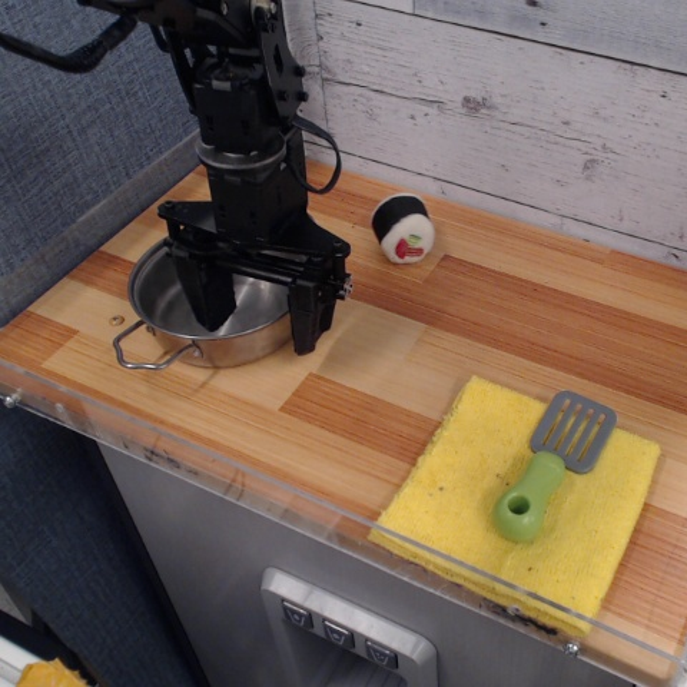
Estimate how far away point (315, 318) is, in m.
0.433
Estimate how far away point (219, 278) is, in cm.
46.0
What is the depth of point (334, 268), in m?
0.421
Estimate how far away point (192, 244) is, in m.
0.438
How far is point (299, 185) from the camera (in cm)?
43.4
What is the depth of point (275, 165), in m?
0.405
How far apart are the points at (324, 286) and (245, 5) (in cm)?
13.9
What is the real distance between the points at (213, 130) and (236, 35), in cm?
5.7
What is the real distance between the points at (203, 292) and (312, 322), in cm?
6.2
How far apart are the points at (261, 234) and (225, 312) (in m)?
0.080
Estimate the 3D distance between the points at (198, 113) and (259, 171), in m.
0.035
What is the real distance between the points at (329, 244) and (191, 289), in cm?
8.4
